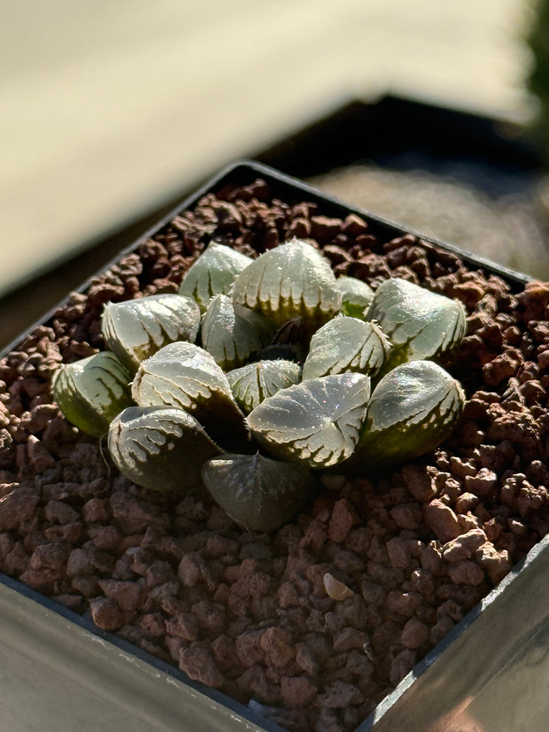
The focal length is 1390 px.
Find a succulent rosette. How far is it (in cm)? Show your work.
Location: (267, 380)
Edges: (56, 400), (458, 342)
Span in pixels = √((458 - 56)² + (400 - 342)²) = 406 px
Actual span ≈ 5.3 cm
Depth = focal length × actual span / span in pixels = 1390 × 5.3 / 406 = 18.1 cm
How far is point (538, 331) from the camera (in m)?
0.210
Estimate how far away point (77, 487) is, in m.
0.191
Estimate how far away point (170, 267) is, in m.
0.235
